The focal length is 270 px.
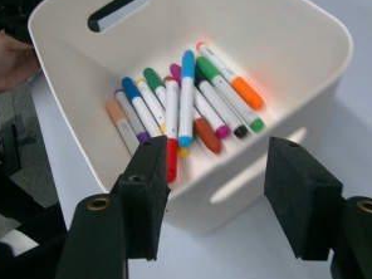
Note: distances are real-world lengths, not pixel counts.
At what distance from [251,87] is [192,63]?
0.078 metres

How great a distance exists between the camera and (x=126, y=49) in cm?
35.0

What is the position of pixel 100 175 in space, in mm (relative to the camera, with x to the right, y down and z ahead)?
(-50, 21, 162)

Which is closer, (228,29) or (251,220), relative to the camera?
(251,220)

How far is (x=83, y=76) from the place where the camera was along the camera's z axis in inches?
12.32

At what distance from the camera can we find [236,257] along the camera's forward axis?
25.1 centimetres

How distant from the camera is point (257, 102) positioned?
0.986 feet

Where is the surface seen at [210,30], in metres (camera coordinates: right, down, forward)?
(0.031, -0.139, 0.347)

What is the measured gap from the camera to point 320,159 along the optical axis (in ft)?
0.889

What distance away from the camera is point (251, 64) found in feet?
1.028

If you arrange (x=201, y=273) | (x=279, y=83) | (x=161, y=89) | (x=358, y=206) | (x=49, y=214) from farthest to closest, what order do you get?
1. (x=49, y=214)
2. (x=161, y=89)
3. (x=279, y=83)
4. (x=201, y=273)
5. (x=358, y=206)

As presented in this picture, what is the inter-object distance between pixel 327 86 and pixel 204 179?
82mm

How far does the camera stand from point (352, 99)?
290mm

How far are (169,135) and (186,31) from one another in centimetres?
15.3

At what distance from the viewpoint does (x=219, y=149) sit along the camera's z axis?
0.292 metres

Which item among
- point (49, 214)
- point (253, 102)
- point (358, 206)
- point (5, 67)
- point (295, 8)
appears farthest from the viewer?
point (49, 214)

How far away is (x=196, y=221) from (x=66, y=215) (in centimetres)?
18.8

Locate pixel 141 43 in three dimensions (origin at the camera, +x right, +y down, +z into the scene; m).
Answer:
(-0.058, -0.124, 0.352)

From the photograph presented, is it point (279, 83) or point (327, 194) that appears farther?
point (279, 83)

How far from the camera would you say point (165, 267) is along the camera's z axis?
0.864ft

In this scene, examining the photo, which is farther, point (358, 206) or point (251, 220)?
point (251, 220)

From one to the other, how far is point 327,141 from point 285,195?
22.3cm

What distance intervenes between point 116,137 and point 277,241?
0.613ft
